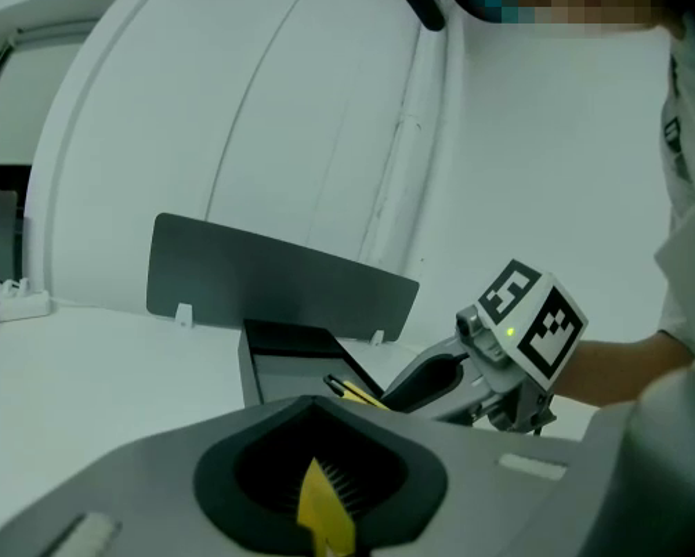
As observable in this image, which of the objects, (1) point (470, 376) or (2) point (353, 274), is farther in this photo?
(2) point (353, 274)

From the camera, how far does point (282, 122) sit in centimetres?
51.8

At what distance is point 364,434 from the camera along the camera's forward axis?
6.4 cm

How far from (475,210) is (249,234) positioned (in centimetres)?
93.4

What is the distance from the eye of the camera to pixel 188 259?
375 millimetres

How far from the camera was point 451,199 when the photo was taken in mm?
932

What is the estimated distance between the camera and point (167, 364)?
0.873ft

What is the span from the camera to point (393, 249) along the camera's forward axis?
82.3cm

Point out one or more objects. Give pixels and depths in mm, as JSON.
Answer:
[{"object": "dark partition panel", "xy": [270, 281], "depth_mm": 487}]

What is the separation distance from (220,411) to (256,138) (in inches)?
25.65

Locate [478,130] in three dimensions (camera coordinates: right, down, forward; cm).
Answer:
(69.1, -75.2, 89.1)

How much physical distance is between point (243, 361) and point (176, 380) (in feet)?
0.395

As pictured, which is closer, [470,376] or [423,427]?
[423,427]

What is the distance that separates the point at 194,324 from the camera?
418mm

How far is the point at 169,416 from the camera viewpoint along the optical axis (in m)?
0.180

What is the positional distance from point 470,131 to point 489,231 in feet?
1.874

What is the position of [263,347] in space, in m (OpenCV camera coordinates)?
(-0.141, 0.117, 0.321)

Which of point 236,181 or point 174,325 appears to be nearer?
point 174,325
